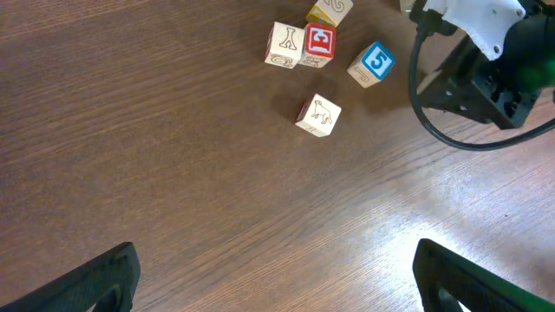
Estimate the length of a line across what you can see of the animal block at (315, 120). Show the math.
Physical span ≈ 3.5 cm
Edges: (310, 132), (326, 100)
Apparent span = √((326 - 310)² + (132 - 100)²) = 36 px
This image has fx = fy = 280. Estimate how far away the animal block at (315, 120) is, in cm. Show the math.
Depth = focal length × physical span / apparent span = 280 × 3.5 / 36 = 27.2 cm
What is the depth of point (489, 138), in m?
0.352
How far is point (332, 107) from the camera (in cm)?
27.2
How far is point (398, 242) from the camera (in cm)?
31.9
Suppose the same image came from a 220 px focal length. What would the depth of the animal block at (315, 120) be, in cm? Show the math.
Depth = focal length × physical span / apparent span = 220 × 3.5 / 36 = 21.4 cm
